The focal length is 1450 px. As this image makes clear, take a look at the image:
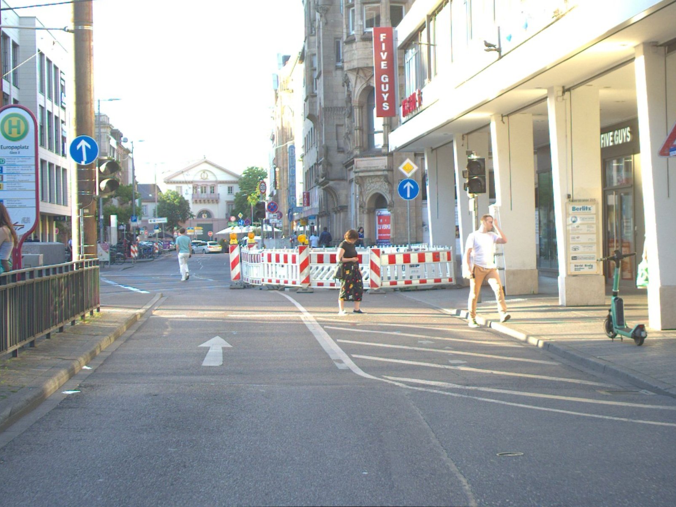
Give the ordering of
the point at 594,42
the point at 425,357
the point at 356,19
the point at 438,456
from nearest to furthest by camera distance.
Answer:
the point at 438,456 → the point at 425,357 → the point at 594,42 → the point at 356,19

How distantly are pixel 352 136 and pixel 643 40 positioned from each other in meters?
59.6

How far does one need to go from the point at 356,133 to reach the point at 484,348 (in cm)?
5542

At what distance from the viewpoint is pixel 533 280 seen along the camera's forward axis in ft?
108

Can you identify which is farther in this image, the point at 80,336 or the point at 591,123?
the point at 591,123

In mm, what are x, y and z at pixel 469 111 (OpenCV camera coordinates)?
(2983, -3198, 32840)

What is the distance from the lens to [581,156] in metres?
27.1

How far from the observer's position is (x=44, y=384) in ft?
45.0

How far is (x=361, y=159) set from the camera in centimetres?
7529

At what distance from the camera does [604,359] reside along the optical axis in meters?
17.8

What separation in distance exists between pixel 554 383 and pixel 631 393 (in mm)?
1036

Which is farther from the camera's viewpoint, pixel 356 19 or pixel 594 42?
pixel 356 19

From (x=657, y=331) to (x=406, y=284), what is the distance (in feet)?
55.7

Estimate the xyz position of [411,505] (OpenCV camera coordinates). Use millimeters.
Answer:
(420, 1428, 8269)

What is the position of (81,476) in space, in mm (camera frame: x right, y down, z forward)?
(-1656, 1429, 9361)

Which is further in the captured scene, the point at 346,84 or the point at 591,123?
the point at 346,84

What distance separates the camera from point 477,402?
45.1 feet

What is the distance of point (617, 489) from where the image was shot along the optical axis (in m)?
8.82

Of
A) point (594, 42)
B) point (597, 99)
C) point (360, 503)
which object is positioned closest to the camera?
point (360, 503)

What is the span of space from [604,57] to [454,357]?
6.33 metres

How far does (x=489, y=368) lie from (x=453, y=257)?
68.4ft

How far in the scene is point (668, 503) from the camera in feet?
27.3

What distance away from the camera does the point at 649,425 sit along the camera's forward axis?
39.5ft
